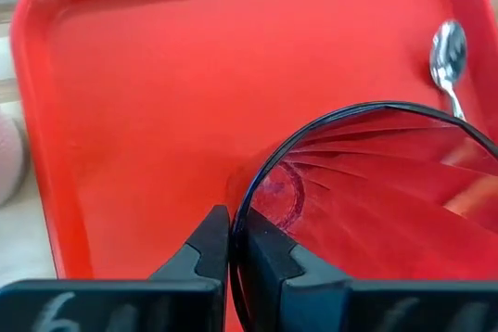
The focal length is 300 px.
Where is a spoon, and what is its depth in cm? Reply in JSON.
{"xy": [449, 49], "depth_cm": 29.4}
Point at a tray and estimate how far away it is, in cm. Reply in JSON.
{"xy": [169, 83], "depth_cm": 26.9}
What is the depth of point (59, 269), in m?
0.222
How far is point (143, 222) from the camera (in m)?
0.256
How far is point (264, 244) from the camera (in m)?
0.074
